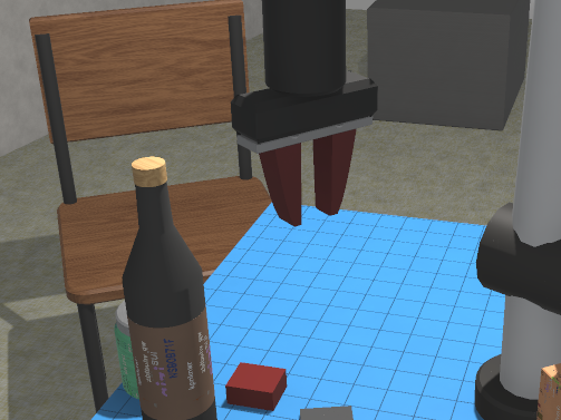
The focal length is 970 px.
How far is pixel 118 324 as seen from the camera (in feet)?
3.382

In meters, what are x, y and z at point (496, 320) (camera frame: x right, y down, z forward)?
(0.264, 0.135, 1.167)

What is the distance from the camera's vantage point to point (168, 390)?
0.942 m

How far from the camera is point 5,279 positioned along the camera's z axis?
108.17 inches

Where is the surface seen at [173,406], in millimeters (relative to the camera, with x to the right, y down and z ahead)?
(-105, 193, 951)

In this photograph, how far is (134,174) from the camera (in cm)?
87.5

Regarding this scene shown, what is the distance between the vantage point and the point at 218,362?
3.666 feet

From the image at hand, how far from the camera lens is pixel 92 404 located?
2.195 metres

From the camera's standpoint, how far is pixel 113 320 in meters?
2.519

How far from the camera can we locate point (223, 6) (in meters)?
1.991

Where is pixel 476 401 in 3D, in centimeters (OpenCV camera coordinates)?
(20.6, 20.1, 100.2)

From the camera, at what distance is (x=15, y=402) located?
7.281 ft
